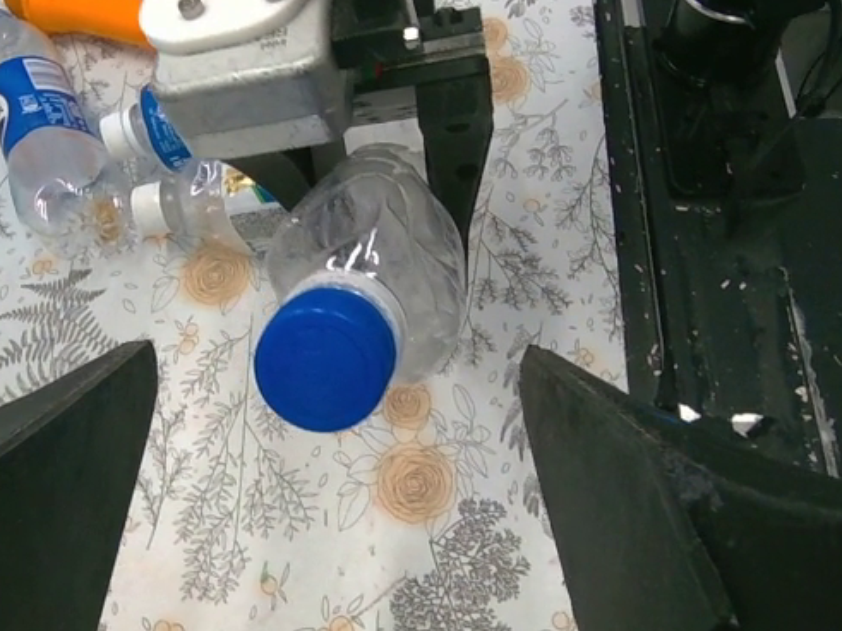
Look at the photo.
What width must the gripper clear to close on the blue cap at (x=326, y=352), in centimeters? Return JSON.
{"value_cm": 2.8}
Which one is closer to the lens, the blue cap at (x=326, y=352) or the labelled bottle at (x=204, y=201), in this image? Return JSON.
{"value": "blue cap"}
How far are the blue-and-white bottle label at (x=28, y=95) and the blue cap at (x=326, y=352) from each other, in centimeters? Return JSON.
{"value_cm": 36.8}
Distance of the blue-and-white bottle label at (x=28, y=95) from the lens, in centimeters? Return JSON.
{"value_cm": 42.2}
